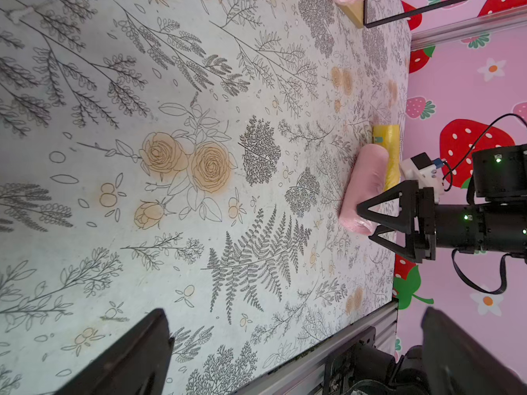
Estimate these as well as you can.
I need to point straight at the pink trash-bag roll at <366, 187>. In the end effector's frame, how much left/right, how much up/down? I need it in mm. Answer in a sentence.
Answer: The alignment correction needed for the pink trash-bag roll at <366, 187> in the gripper's own frame is 101 millimetres to the right and 119 millimetres down.
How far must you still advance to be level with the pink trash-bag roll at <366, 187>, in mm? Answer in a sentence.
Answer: The pink trash-bag roll at <366, 187> is 289 millimetres ahead.
